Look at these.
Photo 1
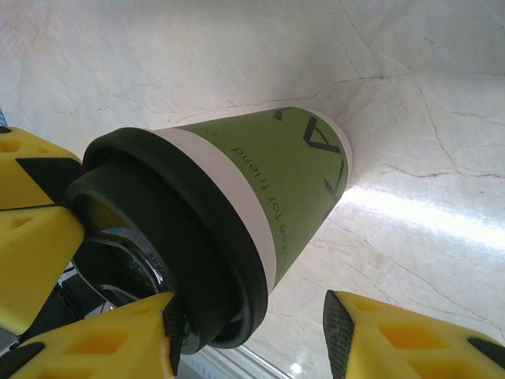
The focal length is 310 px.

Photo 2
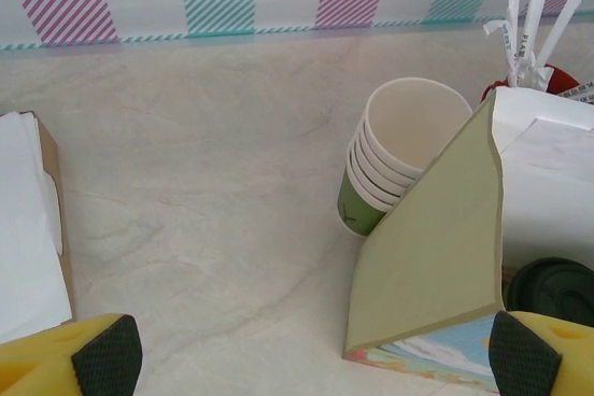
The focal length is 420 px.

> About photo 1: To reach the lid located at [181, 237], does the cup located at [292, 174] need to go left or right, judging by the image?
left
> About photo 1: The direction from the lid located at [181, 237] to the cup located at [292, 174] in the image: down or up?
up
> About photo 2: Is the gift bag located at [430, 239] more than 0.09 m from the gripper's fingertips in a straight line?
yep
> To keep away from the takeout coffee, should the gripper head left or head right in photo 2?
left
